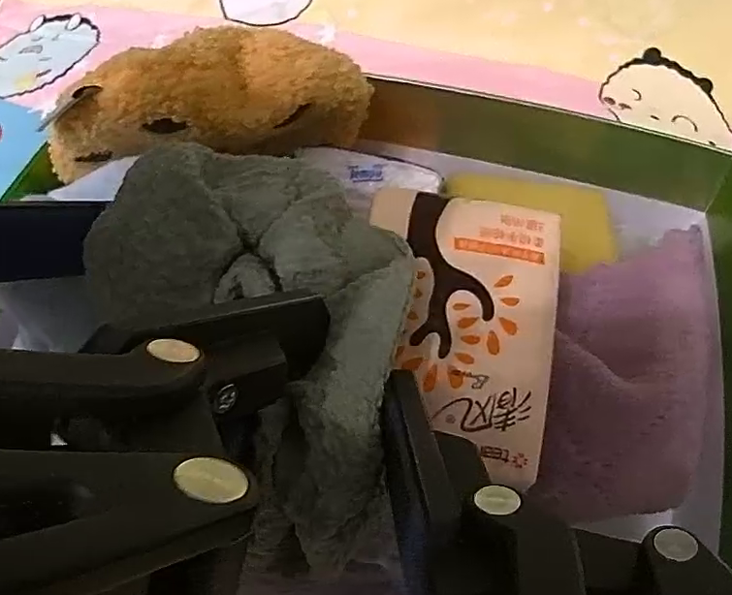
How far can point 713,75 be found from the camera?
32.4 cm

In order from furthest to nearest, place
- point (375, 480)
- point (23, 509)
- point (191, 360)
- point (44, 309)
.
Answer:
point (44, 309) → point (375, 480) → point (191, 360) → point (23, 509)

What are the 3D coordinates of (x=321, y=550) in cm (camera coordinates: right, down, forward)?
(-0.7, 4.6, 10.1)

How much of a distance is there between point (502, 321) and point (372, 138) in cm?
13.3

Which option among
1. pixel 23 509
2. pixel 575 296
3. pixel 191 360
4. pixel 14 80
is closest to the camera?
pixel 23 509

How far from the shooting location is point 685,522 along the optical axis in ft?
0.525

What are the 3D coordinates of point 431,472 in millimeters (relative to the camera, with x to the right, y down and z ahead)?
(10, 26, 86)

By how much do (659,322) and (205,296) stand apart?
0.131 m

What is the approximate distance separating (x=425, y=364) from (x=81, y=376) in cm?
8.1

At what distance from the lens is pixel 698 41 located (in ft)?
1.044

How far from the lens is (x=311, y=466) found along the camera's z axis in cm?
10.1

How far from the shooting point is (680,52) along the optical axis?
326 millimetres

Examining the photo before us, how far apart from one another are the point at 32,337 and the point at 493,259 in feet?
0.402

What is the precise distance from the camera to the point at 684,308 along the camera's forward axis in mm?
175

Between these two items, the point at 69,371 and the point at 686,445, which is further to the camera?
the point at 686,445

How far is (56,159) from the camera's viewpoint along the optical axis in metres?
0.195

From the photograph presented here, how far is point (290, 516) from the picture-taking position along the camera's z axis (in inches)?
3.98

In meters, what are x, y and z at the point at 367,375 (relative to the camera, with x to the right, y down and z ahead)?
(0.000, 0.014, 0.105)

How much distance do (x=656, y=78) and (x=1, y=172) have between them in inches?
16.07

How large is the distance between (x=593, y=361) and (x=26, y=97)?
37.2 cm

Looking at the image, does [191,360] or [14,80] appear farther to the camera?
[14,80]

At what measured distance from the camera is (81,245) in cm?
13.5
